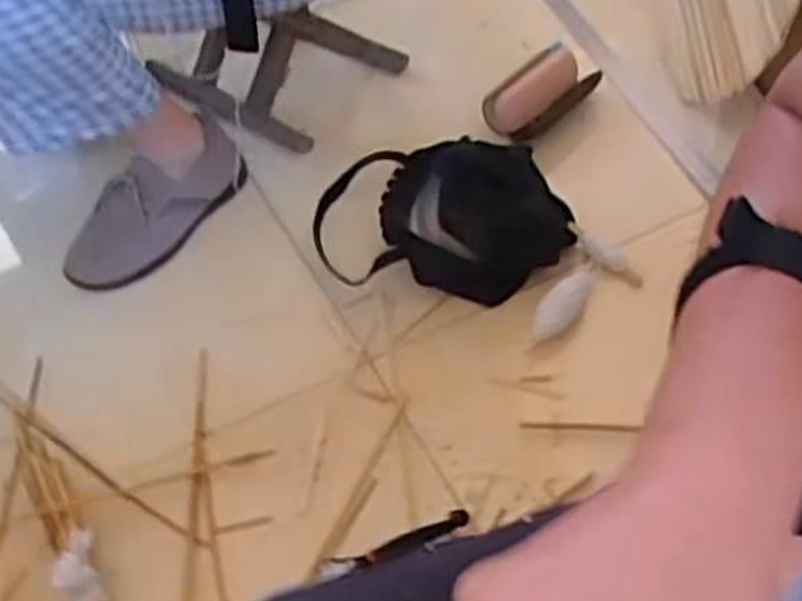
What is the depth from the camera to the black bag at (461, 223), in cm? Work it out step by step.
Edge pixels: (319, 200), (577, 241)
True span across the line of sight ≈ 27.6 cm
Span in the image = sqrt((577 - 319)^2 + (241 - 200)^2) = 261 px
Focal length ≈ 970 px
Depth = focal length * true span / span in the image = 970 * 27.6 / 261 = 102.6 cm
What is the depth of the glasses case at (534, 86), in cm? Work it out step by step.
Edge pixels: (491, 133), (580, 61)
True span across the line of sight ≈ 13.8 cm
Span in the image = sqrt((580 - 491)^2 + (133 - 61)^2) = 114 px
Depth = focal length * true span / span in the image = 970 * 13.8 / 114 = 117.4 cm
